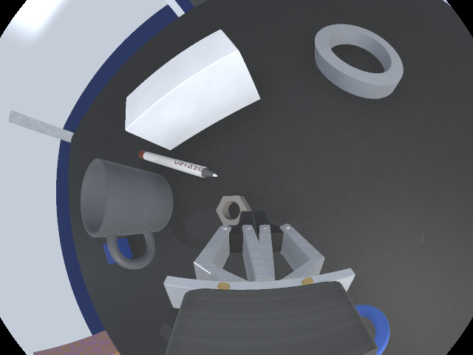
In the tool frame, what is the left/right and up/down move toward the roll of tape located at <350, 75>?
94mm right and 134mm up, then it's aligned.

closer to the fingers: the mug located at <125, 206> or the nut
The nut.

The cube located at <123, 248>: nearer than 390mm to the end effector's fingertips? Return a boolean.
true

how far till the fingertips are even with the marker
47mm or so.

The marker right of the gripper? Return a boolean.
false

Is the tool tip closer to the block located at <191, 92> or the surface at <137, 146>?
The block located at <191, 92> is the nearer one.

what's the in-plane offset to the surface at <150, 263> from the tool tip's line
You'd go 128mm left and 87mm down.

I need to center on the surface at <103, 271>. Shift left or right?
Left, no doubt.

